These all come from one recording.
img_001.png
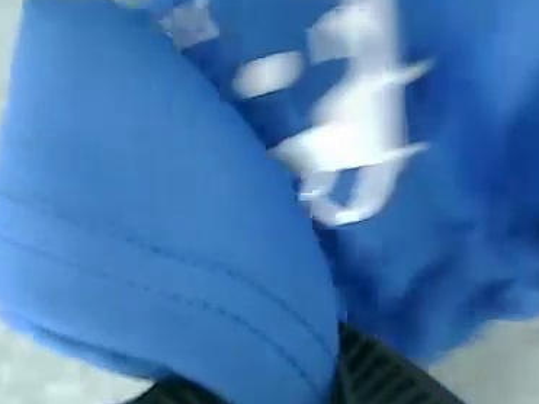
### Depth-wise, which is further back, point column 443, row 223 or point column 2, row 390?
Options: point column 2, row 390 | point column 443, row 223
point column 2, row 390

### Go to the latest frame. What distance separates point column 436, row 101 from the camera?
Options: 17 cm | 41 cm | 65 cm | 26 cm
17 cm

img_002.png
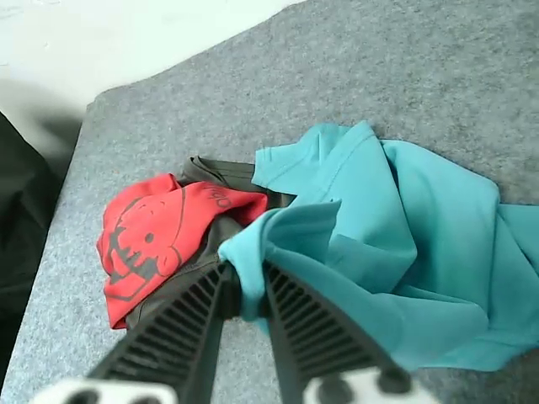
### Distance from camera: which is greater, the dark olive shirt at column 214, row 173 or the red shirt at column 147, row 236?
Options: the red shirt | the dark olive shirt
the dark olive shirt

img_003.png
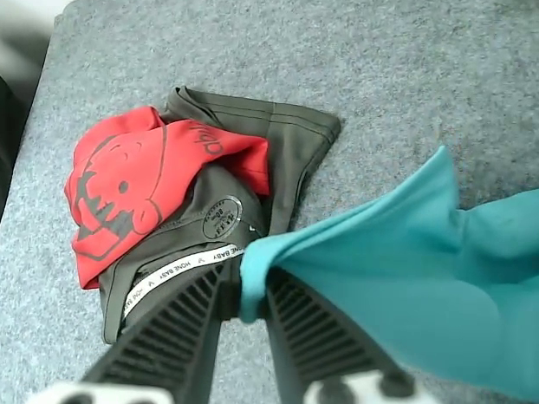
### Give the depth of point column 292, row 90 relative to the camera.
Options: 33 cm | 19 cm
33 cm

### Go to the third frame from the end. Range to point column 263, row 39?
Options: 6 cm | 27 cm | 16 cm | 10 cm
16 cm

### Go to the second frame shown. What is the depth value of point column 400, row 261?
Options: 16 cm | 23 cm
23 cm

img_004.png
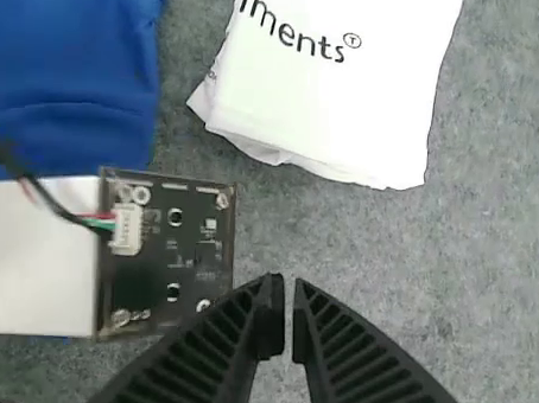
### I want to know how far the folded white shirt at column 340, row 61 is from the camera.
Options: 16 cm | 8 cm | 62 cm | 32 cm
32 cm

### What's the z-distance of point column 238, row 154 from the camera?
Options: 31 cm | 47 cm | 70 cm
31 cm

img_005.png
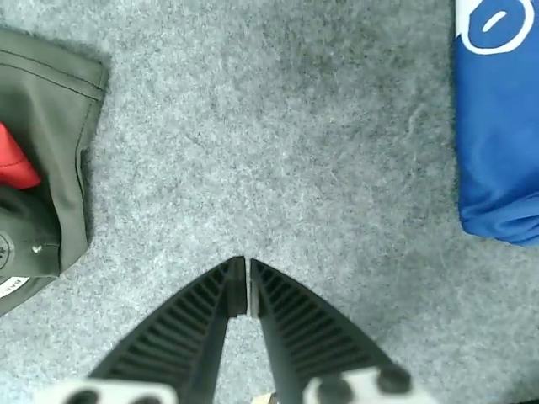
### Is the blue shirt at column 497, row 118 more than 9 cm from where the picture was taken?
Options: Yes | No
Yes

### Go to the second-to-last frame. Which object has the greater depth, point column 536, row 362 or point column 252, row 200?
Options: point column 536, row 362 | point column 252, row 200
point column 536, row 362

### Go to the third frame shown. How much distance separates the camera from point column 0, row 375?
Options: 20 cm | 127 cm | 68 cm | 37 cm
37 cm

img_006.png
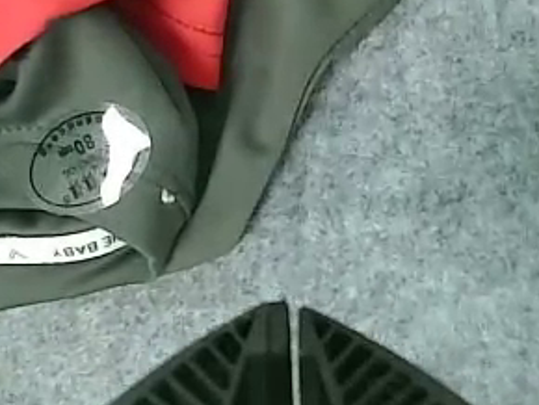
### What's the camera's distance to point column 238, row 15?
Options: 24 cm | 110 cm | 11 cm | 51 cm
24 cm

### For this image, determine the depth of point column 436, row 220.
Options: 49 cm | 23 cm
23 cm

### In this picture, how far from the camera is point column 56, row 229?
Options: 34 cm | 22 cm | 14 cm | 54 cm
22 cm

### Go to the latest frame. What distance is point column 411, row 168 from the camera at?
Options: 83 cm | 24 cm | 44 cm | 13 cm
24 cm

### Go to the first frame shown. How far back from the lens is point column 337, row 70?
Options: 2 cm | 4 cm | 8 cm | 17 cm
17 cm

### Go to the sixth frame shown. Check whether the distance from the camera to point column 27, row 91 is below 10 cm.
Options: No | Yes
No

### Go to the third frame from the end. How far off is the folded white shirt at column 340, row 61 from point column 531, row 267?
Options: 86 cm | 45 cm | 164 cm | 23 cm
23 cm

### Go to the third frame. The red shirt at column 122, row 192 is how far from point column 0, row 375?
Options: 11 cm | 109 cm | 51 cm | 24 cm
24 cm

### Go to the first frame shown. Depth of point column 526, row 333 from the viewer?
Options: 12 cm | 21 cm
21 cm

